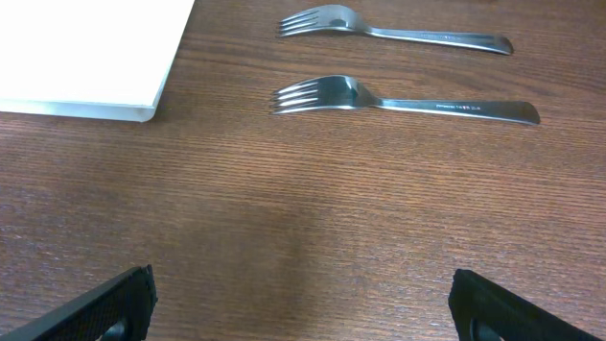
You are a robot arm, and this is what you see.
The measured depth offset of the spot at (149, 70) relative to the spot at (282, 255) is 1.9 inches.
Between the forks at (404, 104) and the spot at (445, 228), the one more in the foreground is the spot at (445, 228).
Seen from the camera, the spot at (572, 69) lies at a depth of 9.7 inches.
